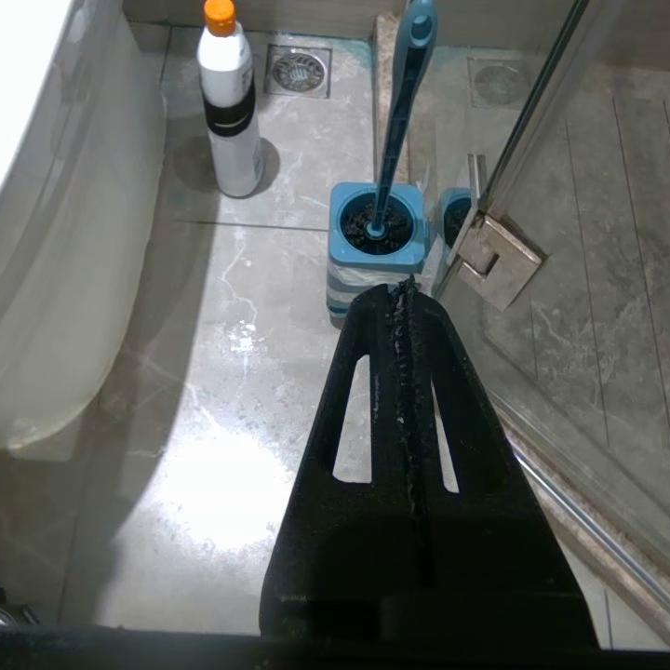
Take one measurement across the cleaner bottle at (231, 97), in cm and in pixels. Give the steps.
Physical size ≈ 5.9 cm
Edges: (203, 101), (254, 94)
Size in the image = sqrt((254 - 203)^2 + (101 - 94)^2) = 51 px
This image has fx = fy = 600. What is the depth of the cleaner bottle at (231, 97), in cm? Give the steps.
Distance from the camera = focal length * physical size / size in the image = 600 * 5.9 / 51 = 69.4 cm
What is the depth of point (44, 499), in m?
0.68
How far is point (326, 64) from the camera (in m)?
0.94
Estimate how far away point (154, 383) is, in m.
0.73
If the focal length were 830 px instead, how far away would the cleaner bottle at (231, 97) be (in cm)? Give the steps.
Distance from the camera = focal length * physical size / size in the image = 830 * 5.9 / 51 = 96.0 cm
